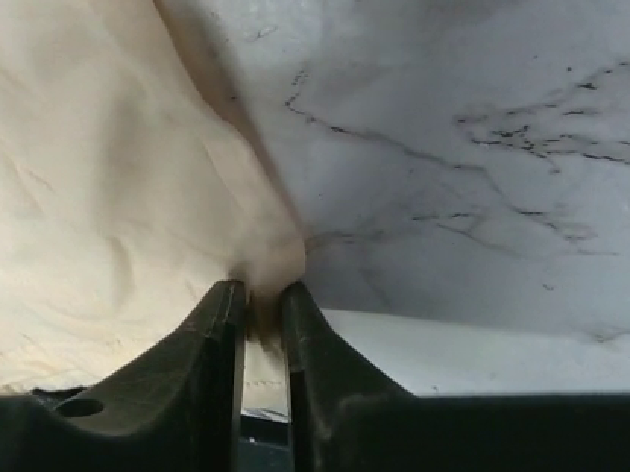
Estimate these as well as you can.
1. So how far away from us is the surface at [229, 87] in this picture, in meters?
Somewhere near 0.114 meters.
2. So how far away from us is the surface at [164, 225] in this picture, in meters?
Somewhere near 0.146 meters.
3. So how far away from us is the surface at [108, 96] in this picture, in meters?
Somewhere near 0.123 meters.
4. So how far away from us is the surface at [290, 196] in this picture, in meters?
Somewhere near 0.129 meters.
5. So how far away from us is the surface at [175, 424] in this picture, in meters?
Somewhere near 0.068 meters.
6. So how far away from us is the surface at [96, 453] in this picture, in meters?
Somewhere near 0.045 meters.
